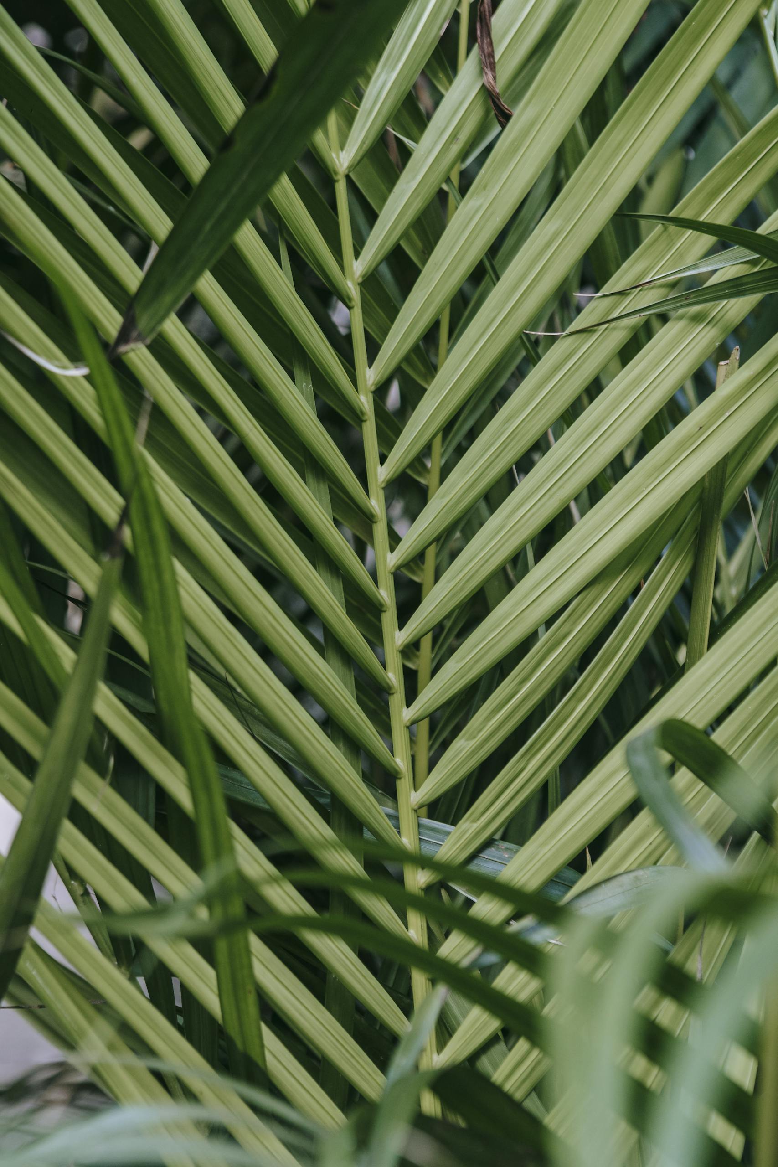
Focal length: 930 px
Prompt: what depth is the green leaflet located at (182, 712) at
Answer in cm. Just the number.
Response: 35.3

